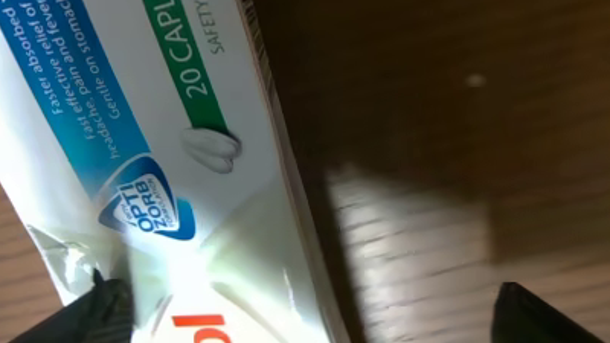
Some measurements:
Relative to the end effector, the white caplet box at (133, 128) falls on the left.
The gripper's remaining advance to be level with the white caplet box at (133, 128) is 0.7cm.
